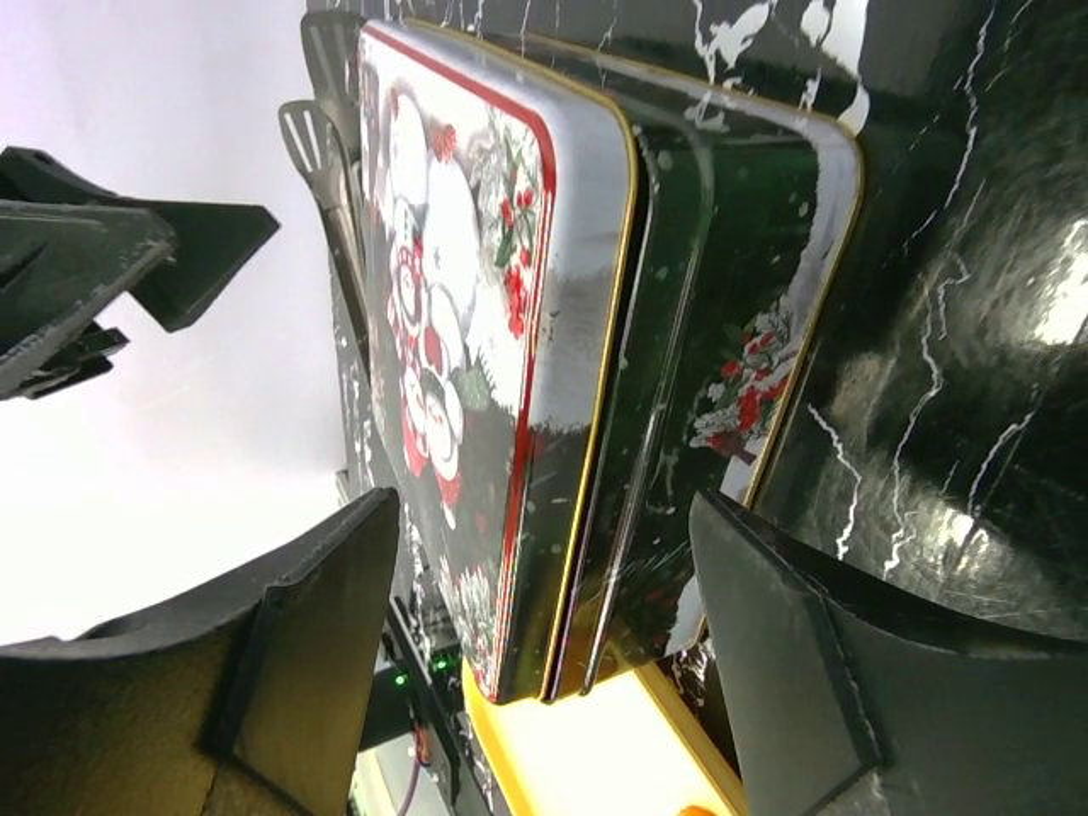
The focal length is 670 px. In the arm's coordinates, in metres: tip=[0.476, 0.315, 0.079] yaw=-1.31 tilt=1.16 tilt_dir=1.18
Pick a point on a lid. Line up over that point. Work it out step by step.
Lid: pixel (500, 182)
Where the gripper would land: (555, 499)
Gap right in the picture ~ -0.003 m
Gap up in the picture ~ 0.068 m
Picture right, in the arm's axes = (cos(yaw), sin(yaw)) = (cos(-1.31), sin(-1.31)) = (0.258, -0.966)
Picture up, in the arm's axes = (-sin(yaw), cos(yaw)) = (0.966, 0.258)
Move = gap right * picture right + gap up * picture up = -0.003 * (0.258, -0.966) + 0.068 * (0.966, 0.258) = (0.065, 0.020) m
Target = tip + move = (0.476, 0.315) + (0.065, 0.020) = (0.541, 0.335) m
Distance to move = sqrt(0.065**2 + 0.020**2) = 0.068 m
Lined up already (within 0.02 m)? 0.068 >= 0.02, so no
